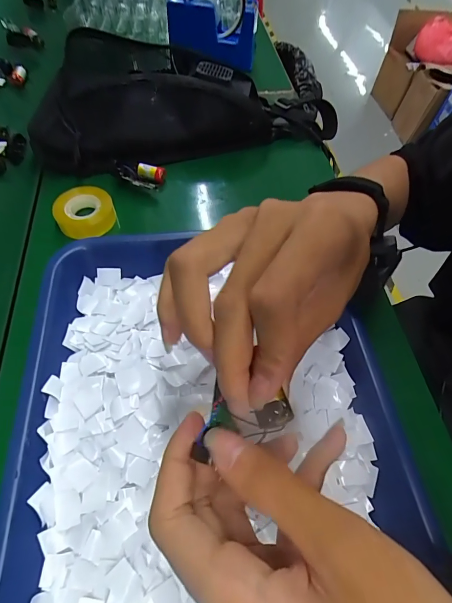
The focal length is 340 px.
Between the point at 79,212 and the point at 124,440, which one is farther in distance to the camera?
the point at 79,212

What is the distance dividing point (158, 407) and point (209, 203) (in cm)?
23.8

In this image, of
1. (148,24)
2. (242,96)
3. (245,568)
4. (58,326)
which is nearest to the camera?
(245,568)

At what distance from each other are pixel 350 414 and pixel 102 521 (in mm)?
178

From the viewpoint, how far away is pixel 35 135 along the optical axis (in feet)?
1.163

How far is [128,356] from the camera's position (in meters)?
0.255

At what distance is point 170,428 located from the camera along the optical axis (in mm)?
225

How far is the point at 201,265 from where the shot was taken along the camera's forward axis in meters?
0.143

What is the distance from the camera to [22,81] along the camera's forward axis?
0.476 metres

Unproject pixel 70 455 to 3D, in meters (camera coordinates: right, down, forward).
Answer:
(-0.100, 0.098, 0.216)

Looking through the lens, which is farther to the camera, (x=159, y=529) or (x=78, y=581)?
(x=78, y=581)

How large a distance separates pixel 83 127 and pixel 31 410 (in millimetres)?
299

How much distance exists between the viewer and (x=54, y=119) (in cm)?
35.8

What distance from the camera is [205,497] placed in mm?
155

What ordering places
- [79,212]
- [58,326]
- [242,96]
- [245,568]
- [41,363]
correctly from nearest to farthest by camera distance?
1. [245,568]
2. [41,363]
3. [58,326]
4. [79,212]
5. [242,96]

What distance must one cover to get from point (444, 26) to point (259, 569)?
269.2cm

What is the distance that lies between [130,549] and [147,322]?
0.490ft

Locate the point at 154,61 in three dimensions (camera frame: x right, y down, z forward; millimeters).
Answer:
(-88, -296, 417)

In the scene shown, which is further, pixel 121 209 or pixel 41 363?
pixel 121 209

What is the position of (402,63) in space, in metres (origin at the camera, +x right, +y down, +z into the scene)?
(1.091, -1.469, 2.089)

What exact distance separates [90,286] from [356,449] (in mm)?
251

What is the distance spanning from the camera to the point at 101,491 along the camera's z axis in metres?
0.210

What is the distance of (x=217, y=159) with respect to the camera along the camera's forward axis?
1.409 ft
